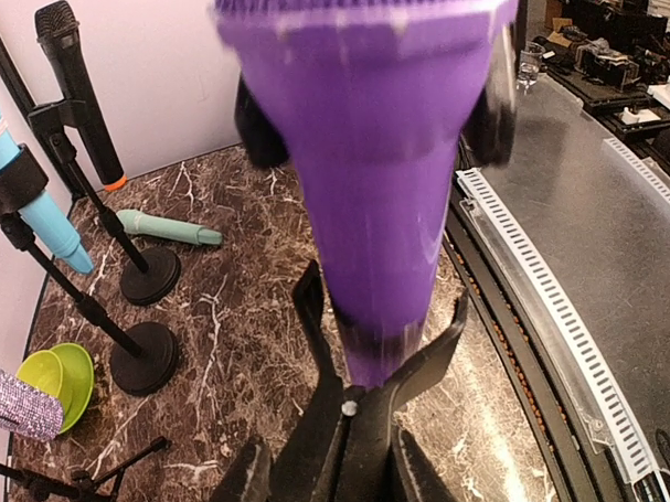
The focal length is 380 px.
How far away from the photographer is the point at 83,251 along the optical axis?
310 millimetres

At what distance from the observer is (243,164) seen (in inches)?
28.31

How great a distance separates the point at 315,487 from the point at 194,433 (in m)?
0.391

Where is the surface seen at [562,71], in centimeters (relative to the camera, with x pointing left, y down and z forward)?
(-180.3, -140.4, 238.7)

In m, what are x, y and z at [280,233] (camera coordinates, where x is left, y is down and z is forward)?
(0.083, -0.027, 0.579)

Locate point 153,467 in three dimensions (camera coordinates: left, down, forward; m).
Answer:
(0.210, 0.256, 0.360)

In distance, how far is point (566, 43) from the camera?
2.551 meters

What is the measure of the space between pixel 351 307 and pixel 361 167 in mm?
50

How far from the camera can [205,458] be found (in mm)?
367

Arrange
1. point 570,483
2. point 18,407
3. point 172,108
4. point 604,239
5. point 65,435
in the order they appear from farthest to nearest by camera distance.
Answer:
1. point 172,108
2. point 604,239
3. point 65,435
4. point 570,483
5. point 18,407

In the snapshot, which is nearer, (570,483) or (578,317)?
(570,483)

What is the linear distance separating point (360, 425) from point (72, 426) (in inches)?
20.52

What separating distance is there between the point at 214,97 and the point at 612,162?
834 mm

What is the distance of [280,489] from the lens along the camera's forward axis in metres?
0.070

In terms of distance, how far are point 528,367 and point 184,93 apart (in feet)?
2.637

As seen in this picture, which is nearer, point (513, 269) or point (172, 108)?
point (513, 269)

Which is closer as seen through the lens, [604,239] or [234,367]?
[234,367]

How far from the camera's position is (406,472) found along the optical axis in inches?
2.76

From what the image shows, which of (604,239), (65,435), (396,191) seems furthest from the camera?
(604,239)

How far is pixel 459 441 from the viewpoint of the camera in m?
0.348

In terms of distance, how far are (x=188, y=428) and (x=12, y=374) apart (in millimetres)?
379

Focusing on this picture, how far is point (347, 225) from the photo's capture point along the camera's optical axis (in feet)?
0.239

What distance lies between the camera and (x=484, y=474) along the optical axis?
12.58 inches
